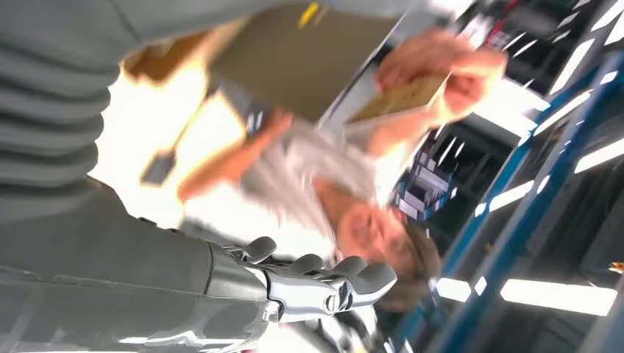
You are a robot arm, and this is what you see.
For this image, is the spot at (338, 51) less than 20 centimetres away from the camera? no
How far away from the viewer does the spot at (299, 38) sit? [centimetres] The camera sees the spot at (299, 38) at a depth of 43.7 centimetres.
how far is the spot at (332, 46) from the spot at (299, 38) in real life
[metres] Between the spot at (299, 38) and the spot at (332, 46), the distance is 0.055 metres.
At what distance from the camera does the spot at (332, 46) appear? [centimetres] From the lens, the spot at (332, 46) is about 41.2 centimetres away.
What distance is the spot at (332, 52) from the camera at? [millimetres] The z-distance from the camera to the spot at (332, 52) is 409 millimetres.
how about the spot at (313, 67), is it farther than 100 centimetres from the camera no
